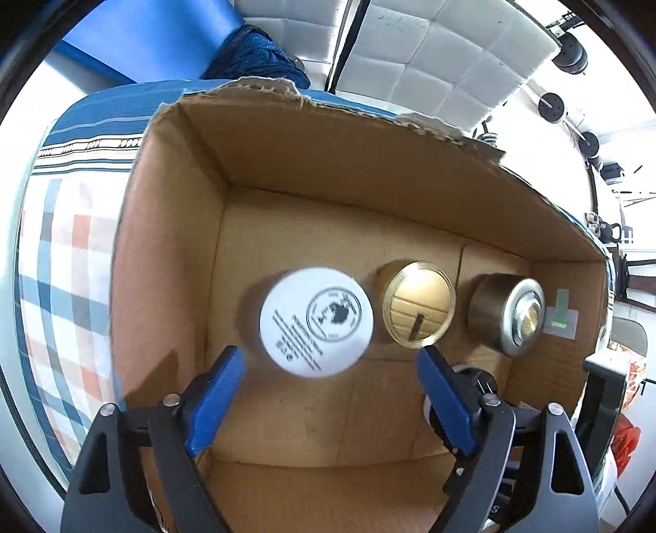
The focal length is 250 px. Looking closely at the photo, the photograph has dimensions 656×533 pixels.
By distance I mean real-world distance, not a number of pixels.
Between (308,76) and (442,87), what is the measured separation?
13.31 inches

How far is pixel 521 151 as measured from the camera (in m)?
1.114

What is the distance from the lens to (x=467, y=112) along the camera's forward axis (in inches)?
19.27

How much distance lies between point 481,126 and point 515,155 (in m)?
0.350

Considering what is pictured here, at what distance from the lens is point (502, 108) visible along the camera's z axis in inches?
42.75

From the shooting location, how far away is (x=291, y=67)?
1.436ft

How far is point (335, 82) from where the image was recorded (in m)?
0.492

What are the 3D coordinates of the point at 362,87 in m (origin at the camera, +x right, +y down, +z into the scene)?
(0.083, -0.477, 0.496)

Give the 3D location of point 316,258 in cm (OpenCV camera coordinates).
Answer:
(-0.8, -1.3, 16.0)

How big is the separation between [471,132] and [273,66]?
1.855 ft

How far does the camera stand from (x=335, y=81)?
49.4cm

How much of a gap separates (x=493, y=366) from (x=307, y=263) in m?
0.206

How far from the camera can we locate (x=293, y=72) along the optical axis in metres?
0.439

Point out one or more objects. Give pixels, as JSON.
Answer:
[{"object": "silver jar", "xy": [508, 313]}, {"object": "gold tin", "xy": [419, 304]}, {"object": "checked cloth", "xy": [61, 262]}, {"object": "blue bag", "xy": [254, 53]}, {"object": "white jar", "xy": [316, 320]}, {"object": "open cardboard box", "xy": [172, 254]}]

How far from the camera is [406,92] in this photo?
0.484 metres
